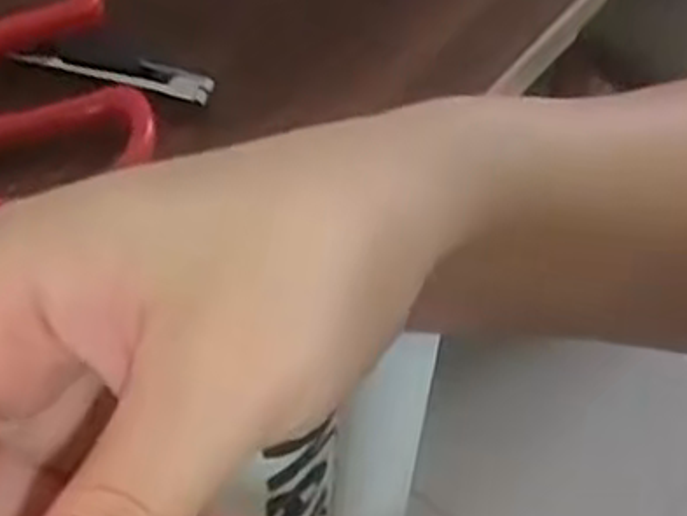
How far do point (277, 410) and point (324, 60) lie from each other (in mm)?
278

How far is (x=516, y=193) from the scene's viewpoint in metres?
0.232

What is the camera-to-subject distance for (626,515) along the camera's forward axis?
101.9 centimetres

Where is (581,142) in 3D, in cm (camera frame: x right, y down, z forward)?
(5.4, -2.6, 26.5)

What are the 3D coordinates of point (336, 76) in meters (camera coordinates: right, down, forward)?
(-0.003, -0.070, 0.444)

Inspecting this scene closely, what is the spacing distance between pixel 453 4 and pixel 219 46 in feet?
0.299

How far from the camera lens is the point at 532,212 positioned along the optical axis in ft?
0.784

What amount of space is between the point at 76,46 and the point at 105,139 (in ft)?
0.143

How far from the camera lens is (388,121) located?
0.235m

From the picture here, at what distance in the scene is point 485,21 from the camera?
440 millimetres

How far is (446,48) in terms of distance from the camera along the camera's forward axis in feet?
1.452

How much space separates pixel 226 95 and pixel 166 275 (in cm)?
26.8

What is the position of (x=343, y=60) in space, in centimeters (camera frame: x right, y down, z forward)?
(0.0, -7.5, 44.2)

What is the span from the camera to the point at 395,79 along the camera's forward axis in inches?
17.49

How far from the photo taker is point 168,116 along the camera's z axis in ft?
1.222

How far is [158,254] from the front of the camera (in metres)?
0.189
